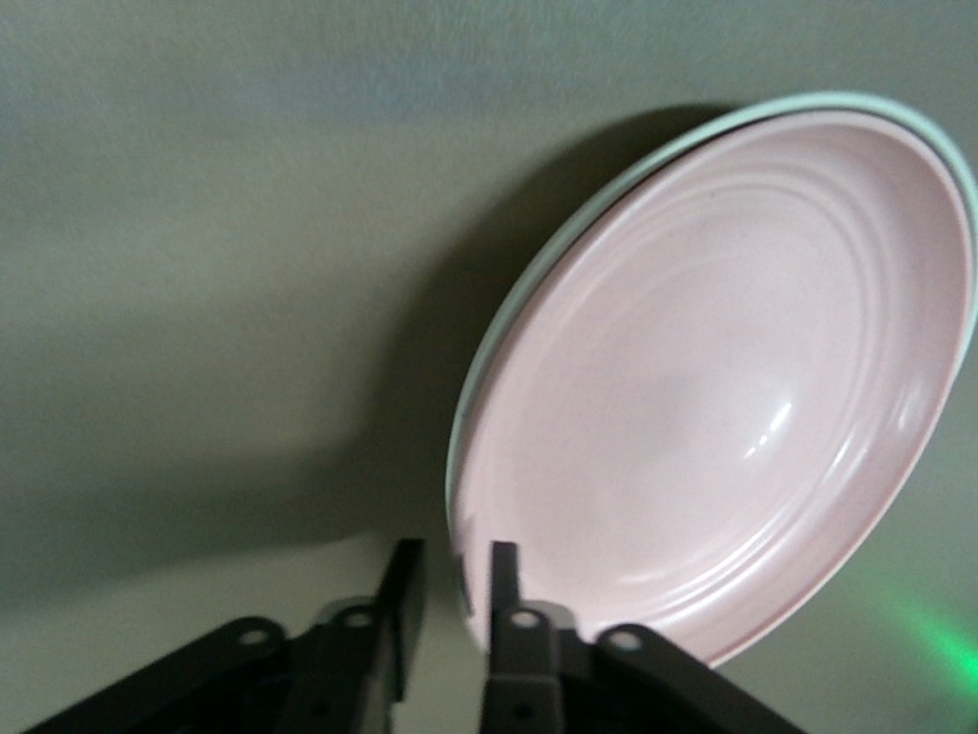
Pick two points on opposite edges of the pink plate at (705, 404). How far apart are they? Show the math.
Actual span: about 19.2 cm
Edges: (475, 632), (943, 164)
Span in the image = sqrt((943 - 475)^2 + (632 - 164)^2) = 662 px
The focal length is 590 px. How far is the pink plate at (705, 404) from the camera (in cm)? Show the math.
Depth = focal length * actual span / span in the image = 590 * 19.2 / 662 = 17.1 cm
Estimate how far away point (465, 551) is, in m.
0.158
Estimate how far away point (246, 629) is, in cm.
11.4
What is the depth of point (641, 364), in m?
0.170
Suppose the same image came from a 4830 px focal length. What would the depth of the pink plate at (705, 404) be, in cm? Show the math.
Depth = focal length * actual span / span in the image = 4830 * 19.2 / 662 = 140.1 cm
